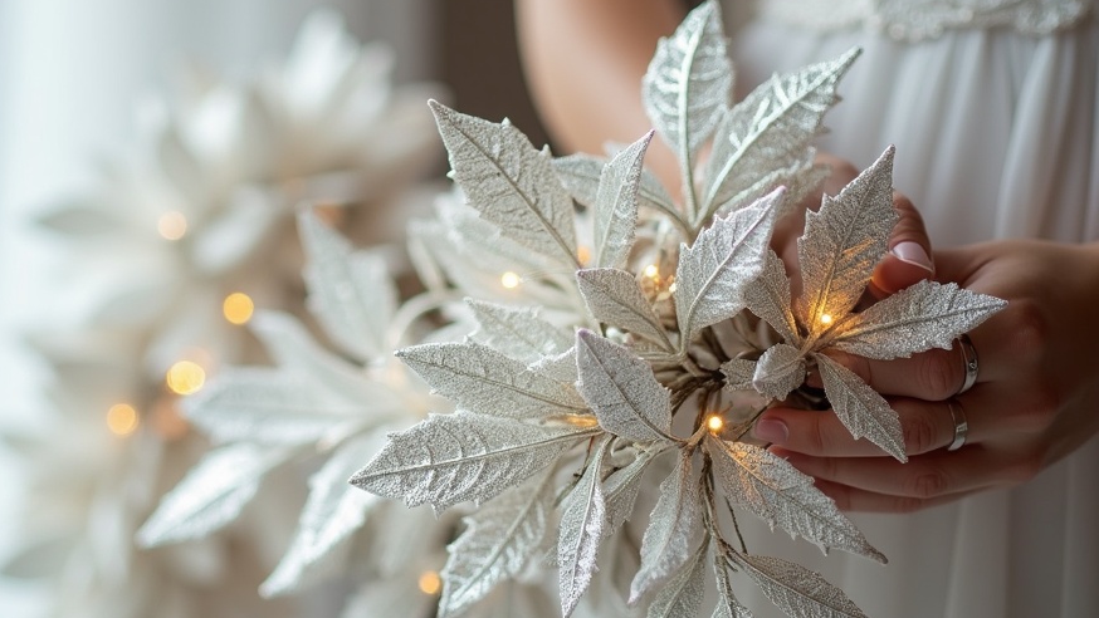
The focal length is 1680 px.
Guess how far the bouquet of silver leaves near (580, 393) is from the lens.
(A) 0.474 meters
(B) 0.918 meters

A

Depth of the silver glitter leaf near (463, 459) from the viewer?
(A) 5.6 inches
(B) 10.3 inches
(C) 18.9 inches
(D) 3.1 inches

C

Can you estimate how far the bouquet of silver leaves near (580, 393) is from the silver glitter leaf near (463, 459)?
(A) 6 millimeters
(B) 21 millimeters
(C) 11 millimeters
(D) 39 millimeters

D

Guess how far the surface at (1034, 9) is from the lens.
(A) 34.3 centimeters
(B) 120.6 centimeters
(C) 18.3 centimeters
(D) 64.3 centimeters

D

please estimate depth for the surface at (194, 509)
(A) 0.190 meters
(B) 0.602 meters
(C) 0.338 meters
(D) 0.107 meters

B

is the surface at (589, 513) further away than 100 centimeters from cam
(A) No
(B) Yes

A

